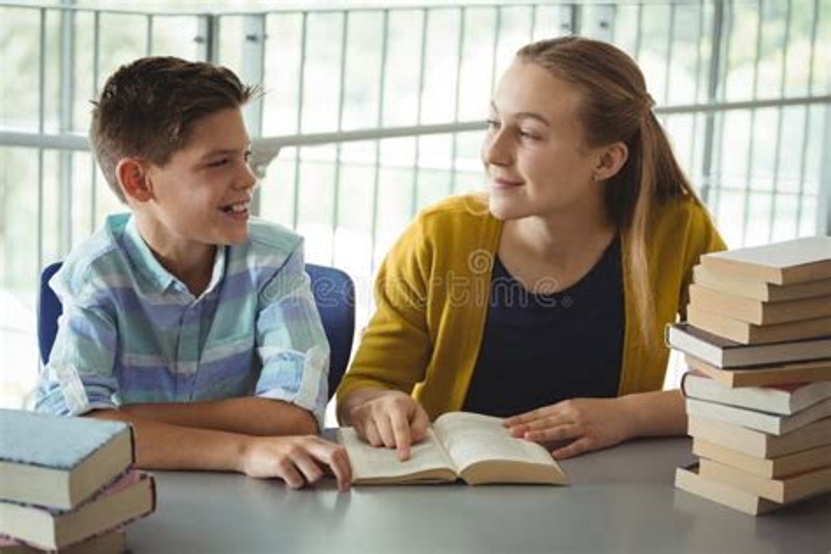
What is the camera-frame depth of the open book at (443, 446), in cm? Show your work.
Edge pixels: (343, 448), (544, 448)
Actual span across the line of sight ≈ 20.2 cm
Span in pixels = 544 - 343 = 201 px
Focal length ≈ 2150 px
Distance = focal length · actual span / span in pixels = 2150 · 20.2 / 201 = 216.1 cm
